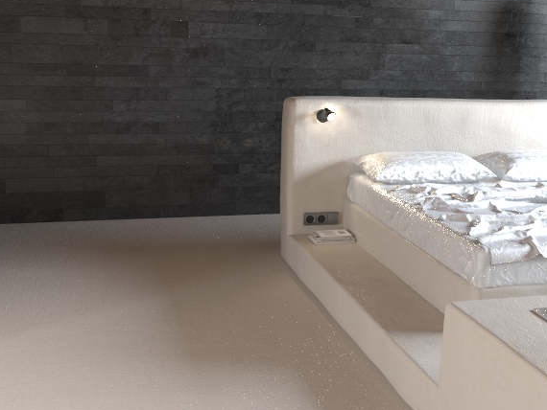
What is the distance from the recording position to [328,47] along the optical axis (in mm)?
7031

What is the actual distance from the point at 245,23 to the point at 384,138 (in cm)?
174

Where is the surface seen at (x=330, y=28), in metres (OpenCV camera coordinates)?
(0.47, -1.45, 7.00)

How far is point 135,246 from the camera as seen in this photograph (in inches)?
241

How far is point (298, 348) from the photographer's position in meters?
4.32

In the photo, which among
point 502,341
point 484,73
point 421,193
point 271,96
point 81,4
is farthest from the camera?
point 484,73

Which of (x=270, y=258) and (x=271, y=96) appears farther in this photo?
(x=271, y=96)

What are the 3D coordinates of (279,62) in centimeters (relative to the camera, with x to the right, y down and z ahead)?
(5, -115, 696)

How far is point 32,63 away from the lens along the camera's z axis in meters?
6.48

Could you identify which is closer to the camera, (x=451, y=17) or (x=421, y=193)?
(x=421, y=193)

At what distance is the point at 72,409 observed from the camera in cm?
362

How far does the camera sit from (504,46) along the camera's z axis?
7.44 meters

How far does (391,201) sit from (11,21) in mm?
3217

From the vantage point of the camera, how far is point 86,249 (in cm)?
603

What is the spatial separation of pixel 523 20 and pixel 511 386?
5.32 m

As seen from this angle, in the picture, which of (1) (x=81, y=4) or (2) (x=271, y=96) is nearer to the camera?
(1) (x=81, y=4)

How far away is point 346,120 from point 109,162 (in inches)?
82.6

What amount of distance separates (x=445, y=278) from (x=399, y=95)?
333cm

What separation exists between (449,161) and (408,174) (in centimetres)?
32

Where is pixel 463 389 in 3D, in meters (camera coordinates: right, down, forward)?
(0.72, 0.70, 3.17)

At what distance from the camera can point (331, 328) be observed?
4604mm

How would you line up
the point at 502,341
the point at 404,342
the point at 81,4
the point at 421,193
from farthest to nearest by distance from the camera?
the point at 81,4, the point at 421,193, the point at 404,342, the point at 502,341

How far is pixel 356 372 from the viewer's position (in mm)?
4035
